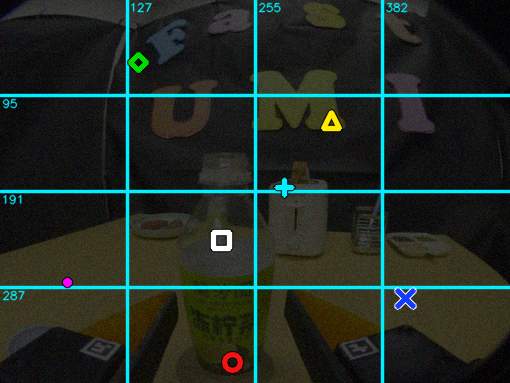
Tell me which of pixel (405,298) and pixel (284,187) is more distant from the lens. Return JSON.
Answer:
{"result": "pixel (284,187)"}
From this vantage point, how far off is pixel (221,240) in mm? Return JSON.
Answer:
{"result_mm": 124}
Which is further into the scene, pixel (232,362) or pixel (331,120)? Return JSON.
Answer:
{"result": "pixel (331,120)"}
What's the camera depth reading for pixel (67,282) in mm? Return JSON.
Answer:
{"result_mm": 250}
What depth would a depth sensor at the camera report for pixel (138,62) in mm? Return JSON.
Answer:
{"result_mm": 889}
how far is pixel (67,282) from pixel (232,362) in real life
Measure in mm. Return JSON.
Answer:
{"result_mm": 347}
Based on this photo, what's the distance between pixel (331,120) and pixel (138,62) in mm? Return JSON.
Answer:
{"result_mm": 1069}
